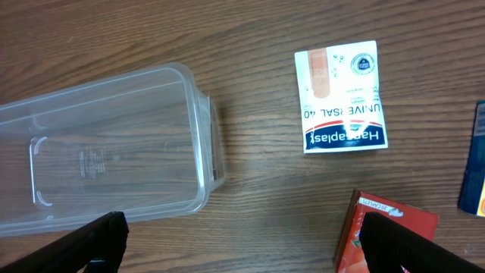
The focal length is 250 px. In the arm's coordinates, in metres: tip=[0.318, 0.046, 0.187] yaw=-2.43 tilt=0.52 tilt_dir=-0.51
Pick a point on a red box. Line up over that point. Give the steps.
Red box: at (418, 220)
Going straight down, the gripper lands at: (273, 175)
Offset right in the image ≈ 0.135 m
Offset up in the image ≈ -0.033 m
Image right, in the arm's axes = (cos(yaw), sin(yaw)) = (cos(-2.43), sin(-2.43)) = (-0.757, -0.653)
Image up, in the arm's axes = (-sin(yaw), cos(yaw)) = (0.653, -0.757)
Move = offset right · image right + offset up · image up = 0.135 · (-0.757, -0.653) + (-0.033) · (0.653, -0.757) = (-0.124, -0.063) m
New position = tip + move = (0.318, 0.046) + (-0.124, -0.063) = (0.194, -0.017) m
Distance to move = √((-0.124)² + (-0.063)²) = 0.139 m
Lined up before moving (within 0.02 m)? 0.139 ≥ 0.02, so no
